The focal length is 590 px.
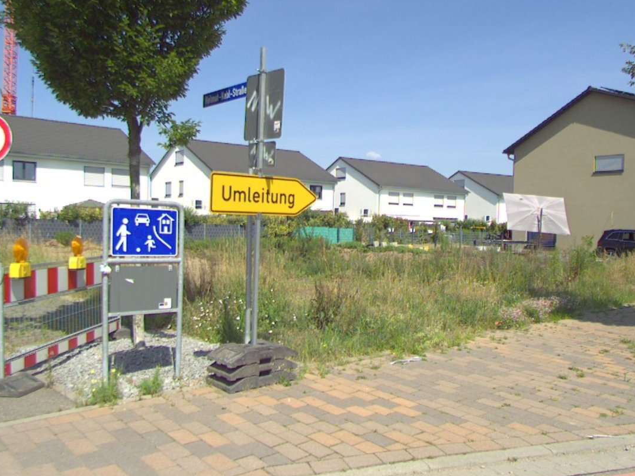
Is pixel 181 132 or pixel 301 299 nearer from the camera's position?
pixel 181 132

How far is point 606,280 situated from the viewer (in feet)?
43.2

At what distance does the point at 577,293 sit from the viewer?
10705 mm

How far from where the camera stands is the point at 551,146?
110 feet

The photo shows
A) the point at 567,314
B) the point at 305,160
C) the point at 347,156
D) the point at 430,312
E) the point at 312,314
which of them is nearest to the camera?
the point at 312,314

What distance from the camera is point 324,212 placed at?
4814 centimetres

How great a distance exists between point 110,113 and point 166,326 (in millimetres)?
3116

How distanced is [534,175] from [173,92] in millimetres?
31565

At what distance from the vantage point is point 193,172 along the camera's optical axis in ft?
172

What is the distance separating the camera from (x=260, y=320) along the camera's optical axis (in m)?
7.34

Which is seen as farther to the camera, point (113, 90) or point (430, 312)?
point (430, 312)

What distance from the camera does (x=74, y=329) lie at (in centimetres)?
778

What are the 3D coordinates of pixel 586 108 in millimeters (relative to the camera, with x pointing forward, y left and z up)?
(31871, -14366, 6658)

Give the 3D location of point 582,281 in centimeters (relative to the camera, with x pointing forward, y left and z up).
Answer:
(1301, -577, -91)

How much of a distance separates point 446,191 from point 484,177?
1102cm

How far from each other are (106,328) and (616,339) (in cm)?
665

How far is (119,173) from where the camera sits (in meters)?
44.7

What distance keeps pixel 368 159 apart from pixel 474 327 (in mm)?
60949

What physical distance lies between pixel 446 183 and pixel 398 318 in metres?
62.7

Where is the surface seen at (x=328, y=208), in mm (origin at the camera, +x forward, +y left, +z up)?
(48180, -866, 2330)

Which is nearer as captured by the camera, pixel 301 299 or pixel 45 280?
pixel 45 280

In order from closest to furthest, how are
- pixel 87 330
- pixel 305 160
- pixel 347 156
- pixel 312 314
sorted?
pixel 87 330, pixel 312 314, pixel 305 160, pixel 347 156

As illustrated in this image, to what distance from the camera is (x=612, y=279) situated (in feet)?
43.8
